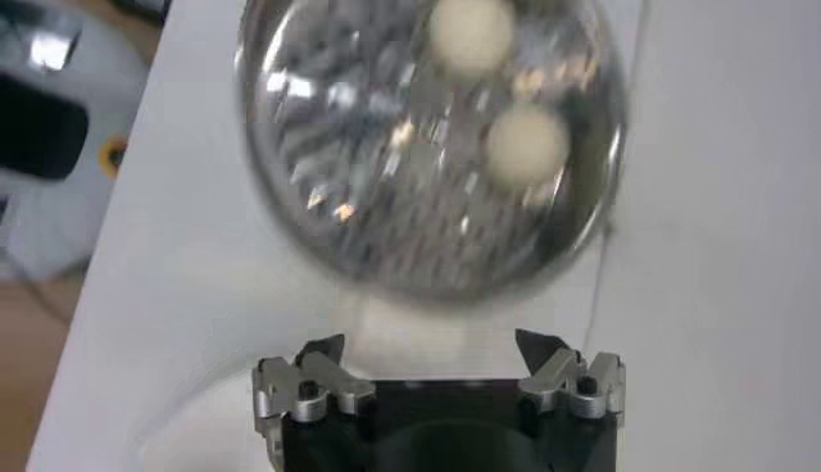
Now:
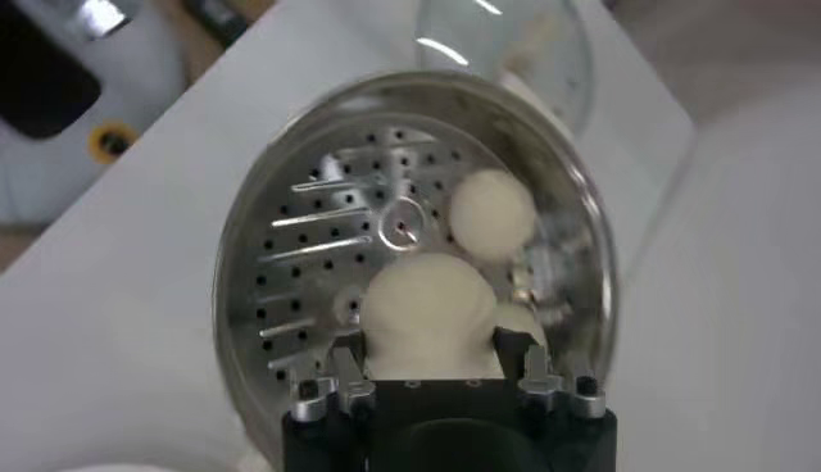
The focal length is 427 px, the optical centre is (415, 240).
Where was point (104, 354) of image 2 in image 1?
[195, 298]
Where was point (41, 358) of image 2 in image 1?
[149, 316]
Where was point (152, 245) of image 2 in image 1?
[190, 197]
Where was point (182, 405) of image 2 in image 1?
[275, 319]
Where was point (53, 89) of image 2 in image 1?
[47, 127]
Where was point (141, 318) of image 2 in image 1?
[210, 260]
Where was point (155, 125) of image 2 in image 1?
[144, 91]
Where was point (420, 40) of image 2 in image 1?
out of view
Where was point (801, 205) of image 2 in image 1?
out of view
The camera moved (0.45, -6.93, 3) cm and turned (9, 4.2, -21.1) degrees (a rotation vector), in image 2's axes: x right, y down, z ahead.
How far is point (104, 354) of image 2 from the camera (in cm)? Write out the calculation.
Same point in image 1: (195, 298)
Lens distortion: small
Corrected for the turn = (195, 298) rotated by (-9, -4.2, 21.1) degrees = (130, 275)
Parallax in y = 275 - 354 = -79 px
Pixels from centre = 275 - 240 = 35 px
Depth = (focal length * move down - pixels from centre * move ahead) / parallax = (427 * (-6.93) - 35 * 3) / (-79) = (-2959.11 - 105) / (-79) = -3064.11 / (-79) = 38.8 cm
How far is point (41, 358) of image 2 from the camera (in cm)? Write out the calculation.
Same point in image 1: (149, 316)
Lens distortion: small
Corrected for the turn = (149, 316) rotated by (-9, -4.2, 21.1) degrees = (74, 275)
Parallax in y = 275 - 358 = -83 px
Pixels from centre = 275 - 240 = 35 px
Depth = (focal length * move down - pixels from centre * move ahead) / parallax = (427 * (-6.93) - 35 * 3) / (-83) = (-2959.11 - 105) / (-83) = -3064.11 / (-83) = 36.9 cm
